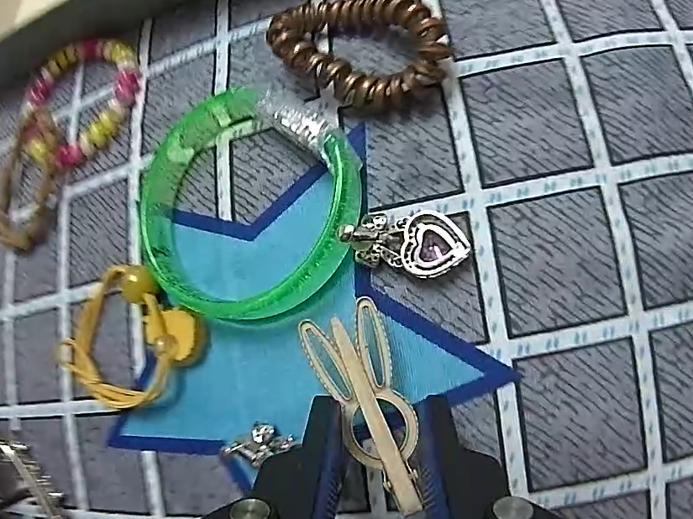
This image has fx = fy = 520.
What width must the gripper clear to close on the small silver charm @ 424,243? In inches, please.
0.6in
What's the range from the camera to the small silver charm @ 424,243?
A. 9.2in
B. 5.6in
B
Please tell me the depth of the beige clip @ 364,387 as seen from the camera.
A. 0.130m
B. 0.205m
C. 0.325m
A
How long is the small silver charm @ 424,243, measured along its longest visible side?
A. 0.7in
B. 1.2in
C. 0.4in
B
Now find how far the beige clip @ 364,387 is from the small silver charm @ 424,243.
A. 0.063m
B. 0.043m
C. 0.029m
B
